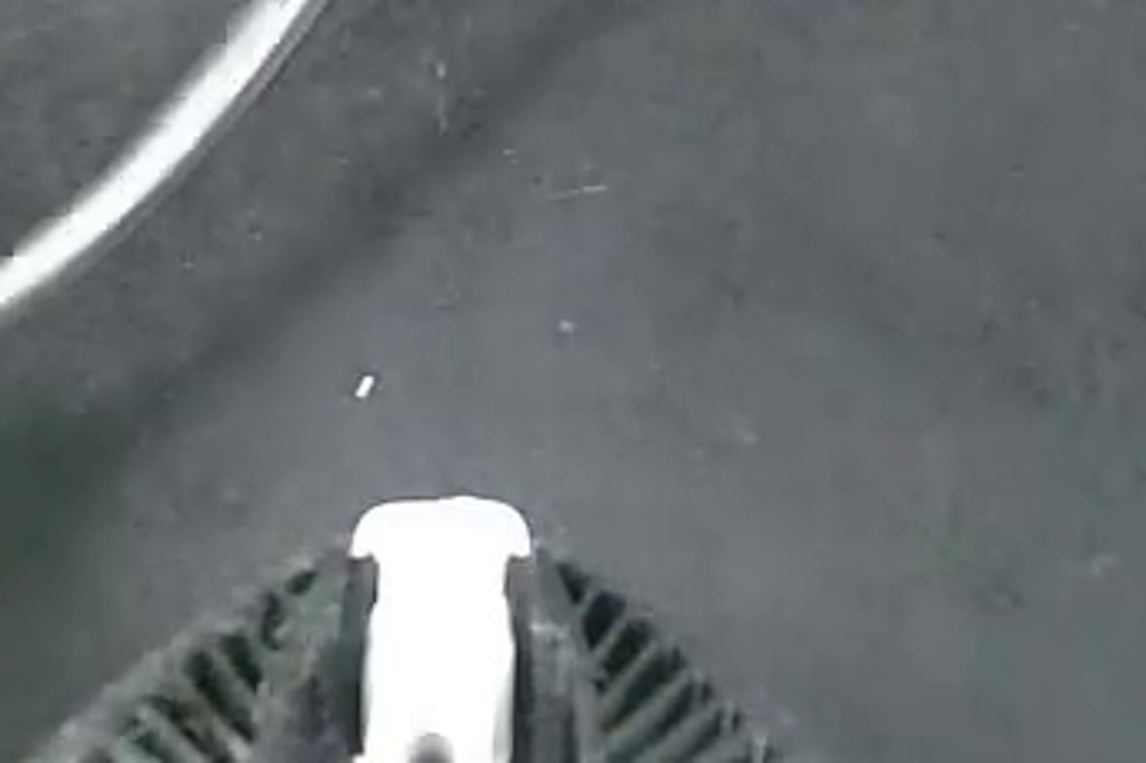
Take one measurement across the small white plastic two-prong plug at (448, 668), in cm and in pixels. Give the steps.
Physical size ≈ 1.3 cm
Endpoints: (361, 668), (524, 668)
Size in the image = 524 - 361 = 163 px
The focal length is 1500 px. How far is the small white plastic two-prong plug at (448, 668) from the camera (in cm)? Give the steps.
Depth = focal length × physical size / size in the image = 1500 × 1.3 / 163 = 12.0 cm
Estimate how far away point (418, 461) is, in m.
0.176
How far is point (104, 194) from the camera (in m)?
0.169
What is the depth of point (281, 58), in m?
0.169
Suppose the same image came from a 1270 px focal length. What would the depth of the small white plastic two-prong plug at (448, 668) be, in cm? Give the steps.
Depth = focal length × physical size / size in the image = 1270 × 1.3 / 163 = 10.1 cm
